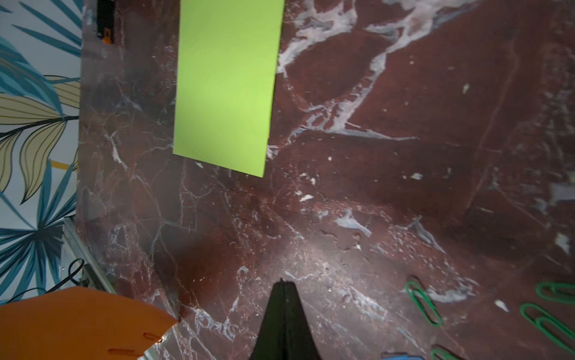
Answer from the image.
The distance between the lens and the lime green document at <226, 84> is 210 millimetres.
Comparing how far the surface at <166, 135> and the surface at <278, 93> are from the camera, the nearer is the surface at <278, 93>.
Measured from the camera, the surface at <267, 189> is 189 millimetres away.
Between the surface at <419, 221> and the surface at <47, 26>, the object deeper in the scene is the surface at <47, 26>.
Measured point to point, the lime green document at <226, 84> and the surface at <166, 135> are 127 millimetres apart.
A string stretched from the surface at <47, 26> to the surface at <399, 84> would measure 747 millimetres.
